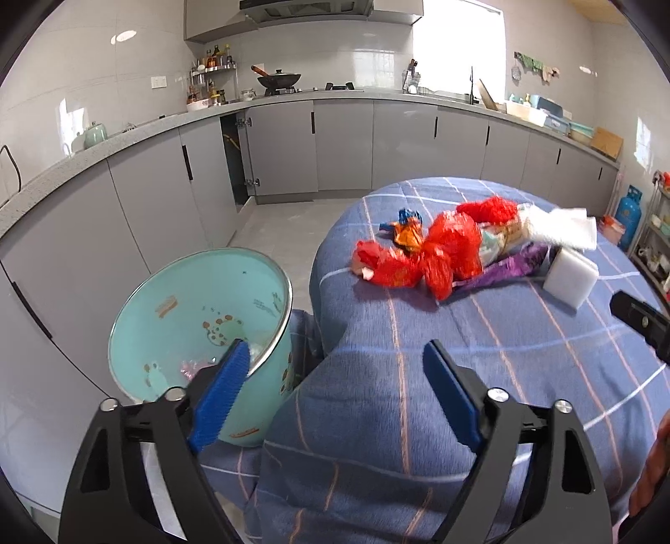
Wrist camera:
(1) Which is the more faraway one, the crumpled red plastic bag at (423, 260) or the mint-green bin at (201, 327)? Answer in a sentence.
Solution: Of the crumpled red plastic bag at (423, 260) and the mint-green bin at (201, 327), the more remote from the camera is the mint-green bin.
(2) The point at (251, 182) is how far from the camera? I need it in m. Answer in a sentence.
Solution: Along the camera's viewing axis, the point at (251, 182) is 1.710 m out.
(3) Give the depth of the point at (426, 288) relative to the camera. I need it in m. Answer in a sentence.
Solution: From the lens, the point at (426, 288) is about 0.224 m away.
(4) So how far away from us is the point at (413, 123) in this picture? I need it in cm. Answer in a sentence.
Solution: The distance between the lens and the point at (413, 123) is 143.9 cm.
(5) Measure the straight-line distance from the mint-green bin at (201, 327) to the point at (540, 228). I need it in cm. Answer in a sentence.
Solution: Measured point to point, the mint-green bin at (201, 327) and the point at (540, 228) are 47.1 cm apart.
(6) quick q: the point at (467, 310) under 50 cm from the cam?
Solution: yes
